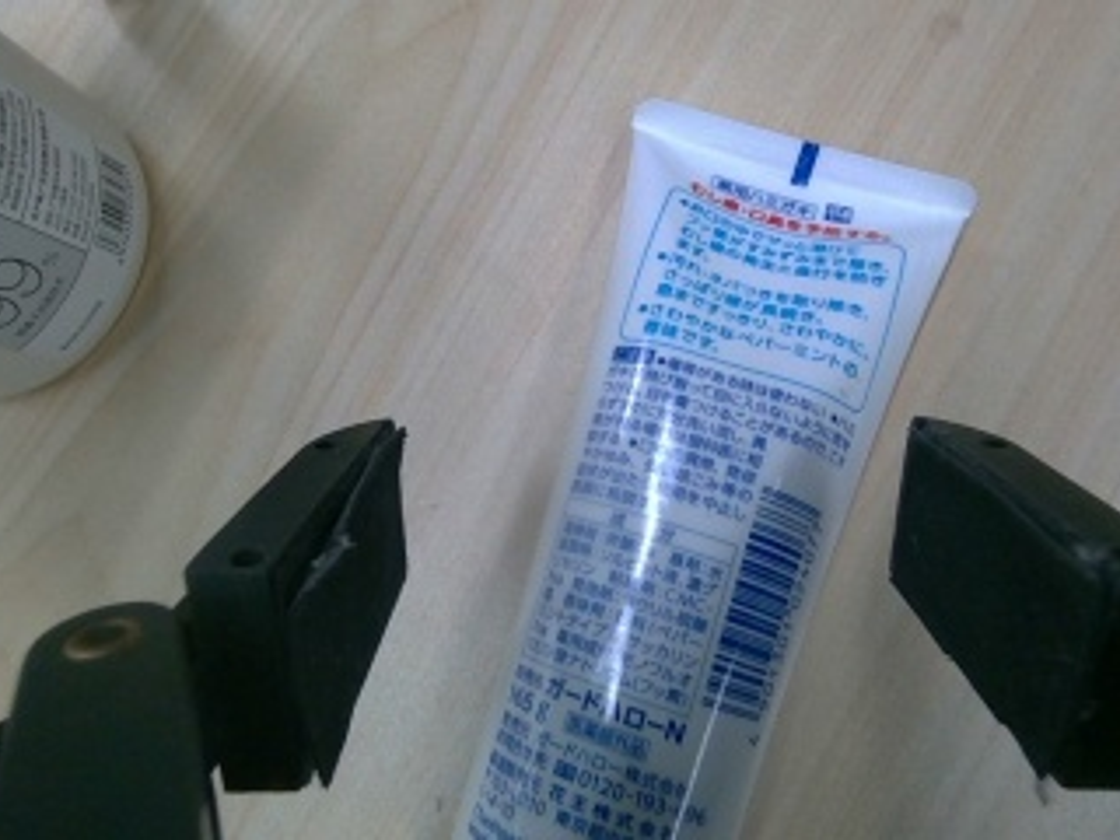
Which way should the camera turn, right or left, for the barcode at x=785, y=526 to still be visible after whatever is at the centre of the current view has left the frame? Return JSON.
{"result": "right"}

Starting a slow upward pan at the bottom of the picture, which would a viewer see before the other: the barcode or the toothpaste tube? Return JSON.
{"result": "the barcode"}

